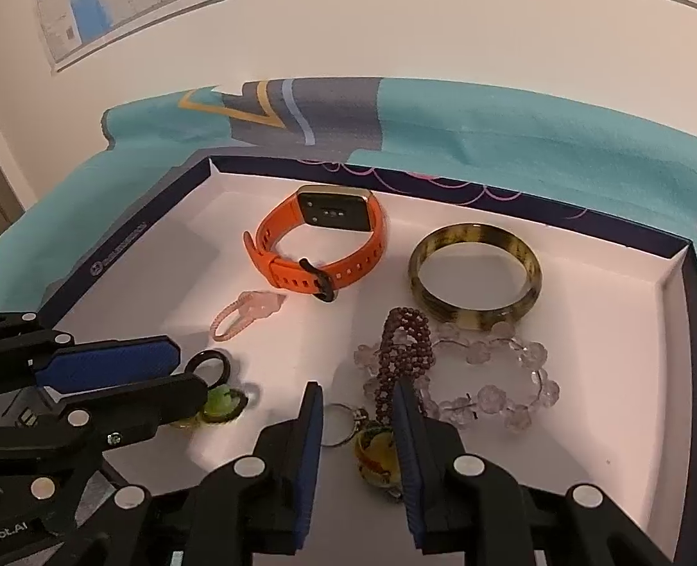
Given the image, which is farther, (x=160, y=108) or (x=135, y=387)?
(x=160, y=108)

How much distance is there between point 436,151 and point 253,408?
0.223 meters

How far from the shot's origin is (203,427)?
0.145 metres

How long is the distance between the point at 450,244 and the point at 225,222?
139mm

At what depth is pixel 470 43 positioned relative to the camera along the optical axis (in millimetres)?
230

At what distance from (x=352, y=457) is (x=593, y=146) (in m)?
0.238

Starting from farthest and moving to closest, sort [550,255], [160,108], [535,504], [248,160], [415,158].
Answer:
[160,108] → [415,158] → [248,160] → [550,255] → [535,504]

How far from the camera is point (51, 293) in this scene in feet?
0.583

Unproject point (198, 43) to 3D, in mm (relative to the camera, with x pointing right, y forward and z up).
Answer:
(-156, 334, 251)

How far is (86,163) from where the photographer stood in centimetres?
42.9

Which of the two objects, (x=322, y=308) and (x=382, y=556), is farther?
(x=322, y=308)

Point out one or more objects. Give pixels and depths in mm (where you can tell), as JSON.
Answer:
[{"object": "orange watch", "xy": [322, 248], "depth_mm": 208}, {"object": "metal key ring", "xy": [338, 424]}, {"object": "mottled bangle", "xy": [474, 280]}, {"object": "pink charm", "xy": [251, 312], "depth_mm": 180}, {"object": "clear bead bracelet", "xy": [489, 382]}]

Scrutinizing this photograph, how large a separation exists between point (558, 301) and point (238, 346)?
146 mm

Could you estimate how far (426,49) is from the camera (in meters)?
0.249

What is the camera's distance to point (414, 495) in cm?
7.4

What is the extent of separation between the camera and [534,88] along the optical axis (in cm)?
22.9

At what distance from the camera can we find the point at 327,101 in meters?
0.298

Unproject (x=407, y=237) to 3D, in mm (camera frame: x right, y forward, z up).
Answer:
(30, 202, 24)
